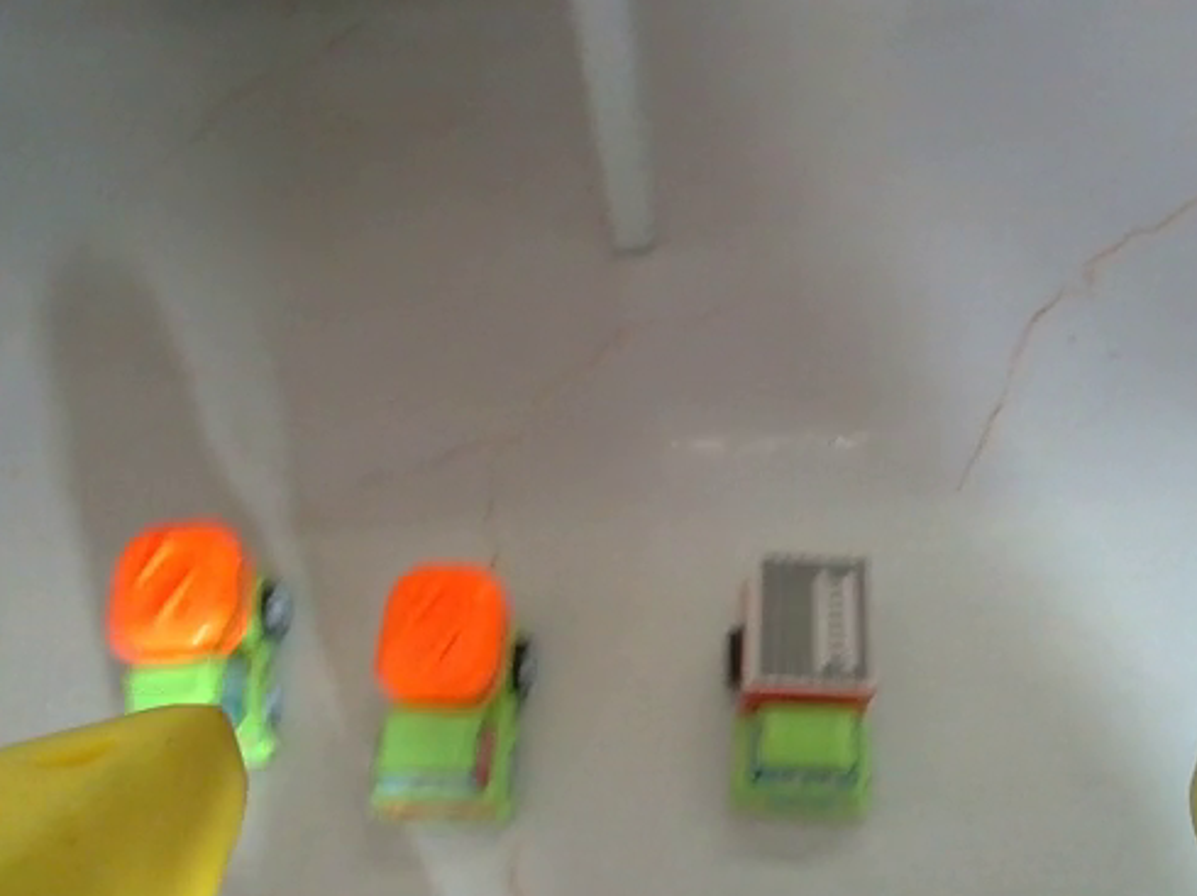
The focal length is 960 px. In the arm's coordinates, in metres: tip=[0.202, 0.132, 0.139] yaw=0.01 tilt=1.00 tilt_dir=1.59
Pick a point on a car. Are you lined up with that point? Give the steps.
Car: pixel (199, 621)
Spot straight below the gripper: (722, 883)
Gap right in the image ≈ -0.110 m
Gap up in the image ≈ 0.045 m
Image right, in the arm's axes = (cos(yaw), sin(yaw)) = (cos(0.01), sin(0.01)) = (1.000, 0.010)
Image up, in the arm's axes = (-sin(yaw), cos(yaw)) = (-0.010, 1.000)
Move = gap right × image right + gap up × image up = -0.110 × (1.000, 0.010) + 0.045 × (-0.010, 1.000) = (-0.110, 0.044) m
New position = tip + move = (0.202, 0.132) + (-0.110, 0.044) = (0.092, 0.176) m
Distance to move = √((-0.110)² + 0.044²) = 0.118 m
Lined up (within 0.02 m)? 0.118 ≥ 0.02, so no
